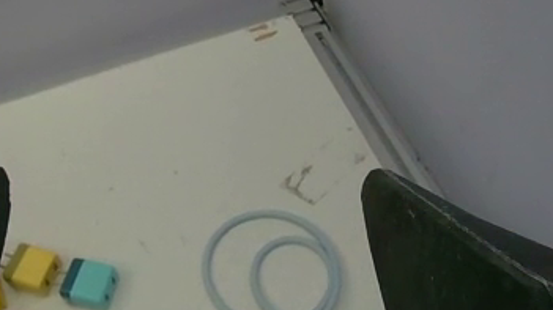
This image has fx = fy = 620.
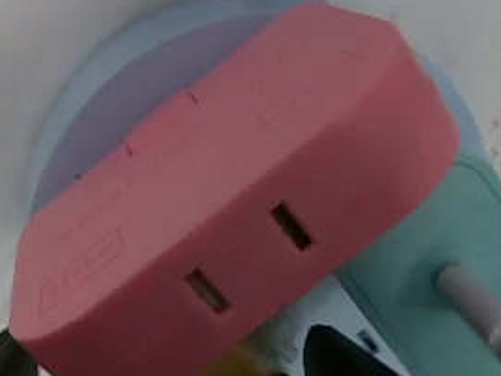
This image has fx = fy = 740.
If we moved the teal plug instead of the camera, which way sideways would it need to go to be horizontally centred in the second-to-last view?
right
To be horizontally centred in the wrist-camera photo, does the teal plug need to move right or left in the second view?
left
